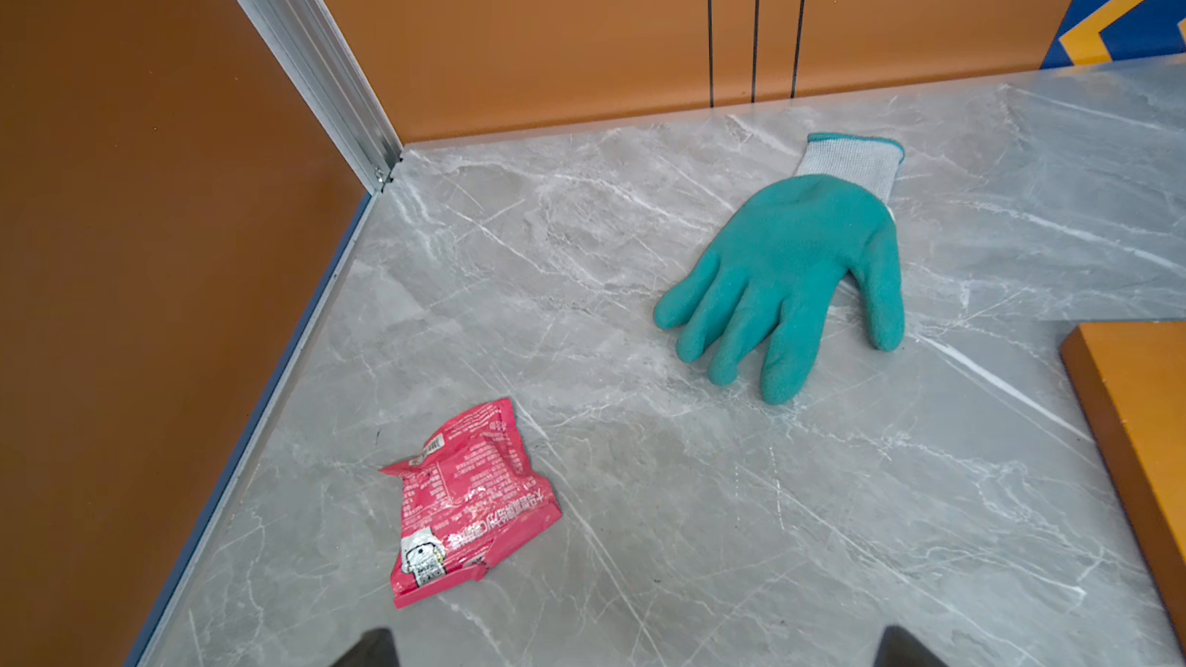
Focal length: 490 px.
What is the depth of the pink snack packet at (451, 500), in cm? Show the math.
Real size ≈ 7.6 cm
Edge pixels: (425, 444), (486, 572)
Apparent size = √((486 − 425)² + (572 − 444)²) = 142 px
Depth = focal length × real size / apparent size = 490 × 7.6 / 142 = 26.2 cm
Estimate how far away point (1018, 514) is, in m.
0.225
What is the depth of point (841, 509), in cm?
23.7
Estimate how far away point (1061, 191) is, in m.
0.318
